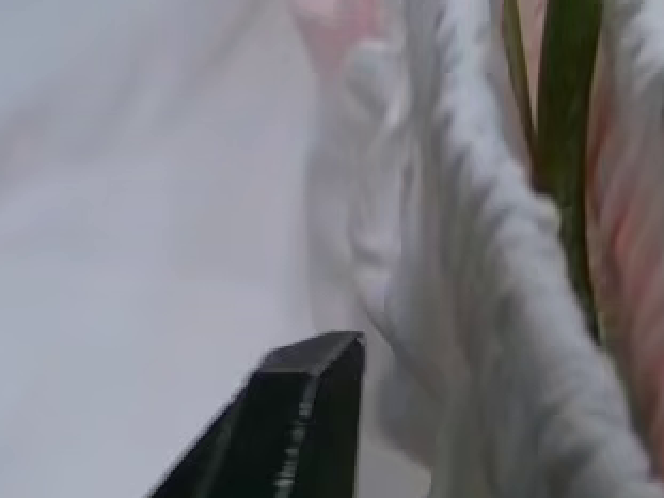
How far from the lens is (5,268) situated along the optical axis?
20.9 centimetres

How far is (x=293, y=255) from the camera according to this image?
0.222 m

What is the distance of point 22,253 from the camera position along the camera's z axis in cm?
21.1

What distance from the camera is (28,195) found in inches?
8.54

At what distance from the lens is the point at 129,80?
22.9 cm

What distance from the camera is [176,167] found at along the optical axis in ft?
0.737

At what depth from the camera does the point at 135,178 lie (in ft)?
0.730
